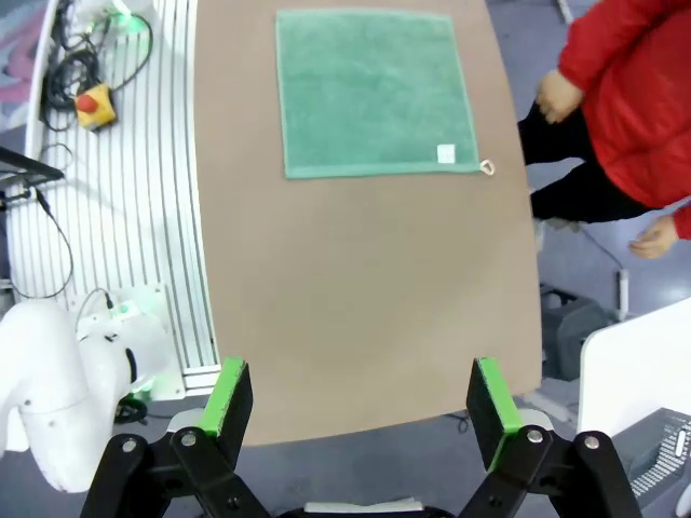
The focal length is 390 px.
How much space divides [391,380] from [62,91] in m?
0.969

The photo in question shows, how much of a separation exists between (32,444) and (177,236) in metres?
0.493

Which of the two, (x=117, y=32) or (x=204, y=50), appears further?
(x=117, y=32)

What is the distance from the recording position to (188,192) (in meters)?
0.732

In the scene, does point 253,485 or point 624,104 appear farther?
point 253,485

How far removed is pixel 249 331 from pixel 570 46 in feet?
2.701

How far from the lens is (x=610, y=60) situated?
22.81 inches

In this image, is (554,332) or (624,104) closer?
(624,104)

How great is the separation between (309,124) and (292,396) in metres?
0.461

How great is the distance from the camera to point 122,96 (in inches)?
27.67

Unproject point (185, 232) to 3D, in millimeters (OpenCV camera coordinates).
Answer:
(-325, -73, 732)

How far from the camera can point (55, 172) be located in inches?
24.01

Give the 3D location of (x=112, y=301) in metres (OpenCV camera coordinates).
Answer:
(-0.479, 0.066, 0.695)

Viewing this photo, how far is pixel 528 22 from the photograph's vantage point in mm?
1659

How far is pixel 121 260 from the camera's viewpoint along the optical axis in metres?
0.714

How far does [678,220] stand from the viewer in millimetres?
695

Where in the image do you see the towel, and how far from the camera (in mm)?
[373,91], 641 mm

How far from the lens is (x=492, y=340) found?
0.687 meters
